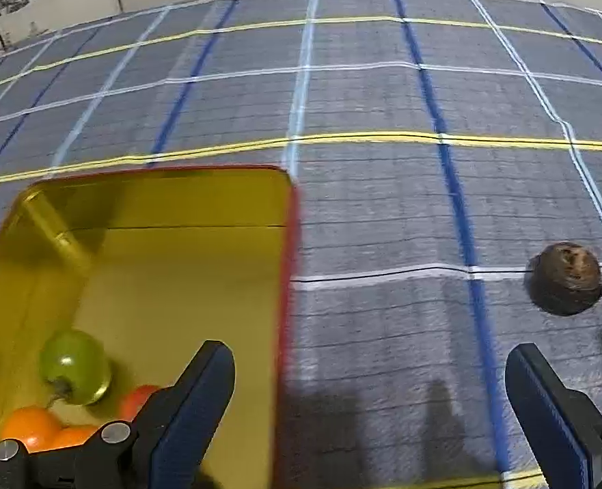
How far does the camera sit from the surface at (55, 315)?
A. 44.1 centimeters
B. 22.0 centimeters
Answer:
B
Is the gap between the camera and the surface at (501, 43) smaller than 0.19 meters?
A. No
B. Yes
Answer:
A
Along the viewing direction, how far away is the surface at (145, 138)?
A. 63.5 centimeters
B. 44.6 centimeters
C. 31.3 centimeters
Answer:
C
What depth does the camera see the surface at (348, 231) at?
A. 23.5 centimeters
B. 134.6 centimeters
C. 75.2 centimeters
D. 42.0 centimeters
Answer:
A
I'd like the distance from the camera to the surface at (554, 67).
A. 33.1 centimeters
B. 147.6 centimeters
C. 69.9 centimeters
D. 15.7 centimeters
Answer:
A
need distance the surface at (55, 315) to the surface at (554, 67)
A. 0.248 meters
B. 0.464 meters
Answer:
B
